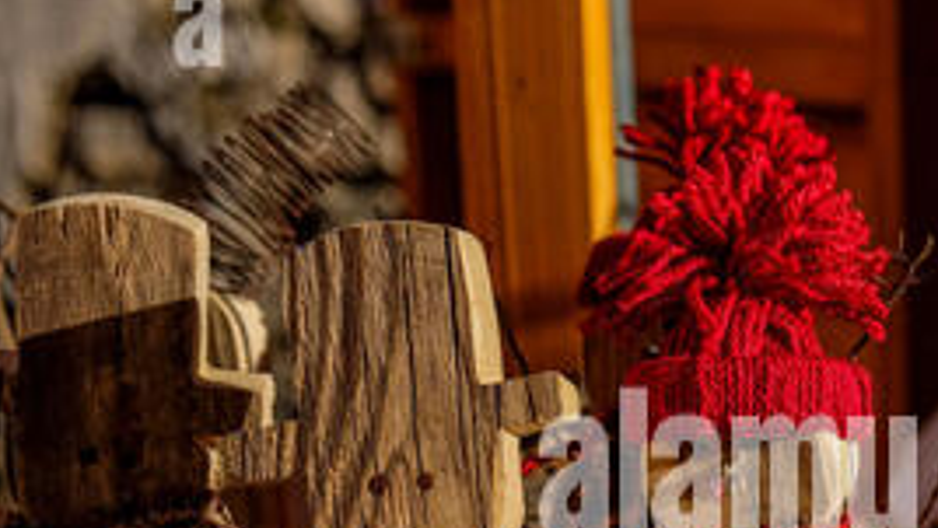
How wide does the red knitted hat measure? Answer in m. Just the number.
Answer: 0.096
Camera distance of the red knitted hat? Answer in m. Just the number.
Answer: 0.809
